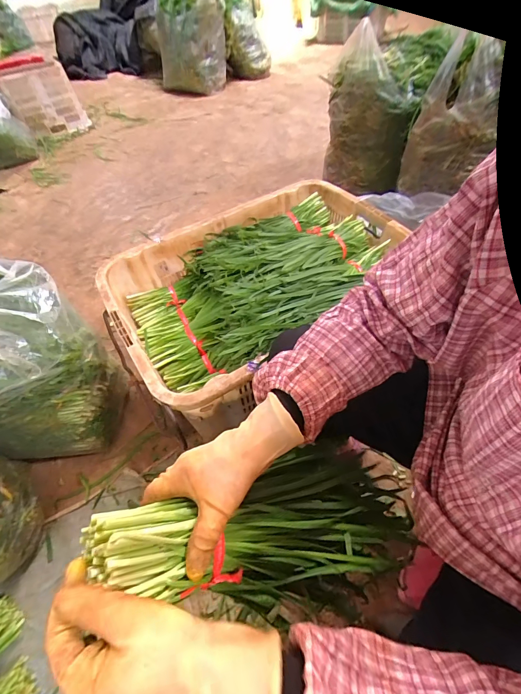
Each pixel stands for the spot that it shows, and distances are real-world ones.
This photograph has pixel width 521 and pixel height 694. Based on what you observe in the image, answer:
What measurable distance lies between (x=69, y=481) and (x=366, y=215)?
3.298ft

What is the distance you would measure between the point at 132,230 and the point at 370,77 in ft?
3.503

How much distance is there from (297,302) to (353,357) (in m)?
0.320

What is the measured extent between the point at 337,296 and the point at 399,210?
593 millimetres

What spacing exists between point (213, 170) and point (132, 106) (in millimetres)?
1176

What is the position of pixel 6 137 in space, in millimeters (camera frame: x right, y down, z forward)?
(-1297, -1076, 1679)

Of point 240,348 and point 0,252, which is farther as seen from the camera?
point 0,252

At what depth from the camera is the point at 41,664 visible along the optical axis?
622 mm

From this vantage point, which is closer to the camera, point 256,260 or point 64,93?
point 256,260

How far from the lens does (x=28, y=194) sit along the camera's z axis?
1670 mm

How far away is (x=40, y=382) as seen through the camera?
65.3 cm

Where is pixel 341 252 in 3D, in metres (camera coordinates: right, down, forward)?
(0.196, -0.228, 0.793)

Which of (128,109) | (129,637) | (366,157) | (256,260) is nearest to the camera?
(129,637)

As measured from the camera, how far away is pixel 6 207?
5.328ft

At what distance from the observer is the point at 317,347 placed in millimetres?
379

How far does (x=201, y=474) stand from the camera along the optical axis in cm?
31.0

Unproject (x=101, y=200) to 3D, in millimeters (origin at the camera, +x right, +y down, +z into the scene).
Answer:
(-770, -708, 1587)

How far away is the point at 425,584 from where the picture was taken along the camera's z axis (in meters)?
0.622

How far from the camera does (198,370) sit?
0.723 meters

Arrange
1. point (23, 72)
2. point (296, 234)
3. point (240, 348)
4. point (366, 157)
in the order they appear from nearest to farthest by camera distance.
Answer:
point (240, 348)
point (296, 234)
point (366, 157)
point (23, 72)

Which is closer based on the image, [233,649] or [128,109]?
[233,649]

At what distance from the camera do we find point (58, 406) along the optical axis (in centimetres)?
71.2

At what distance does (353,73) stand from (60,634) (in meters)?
1.466
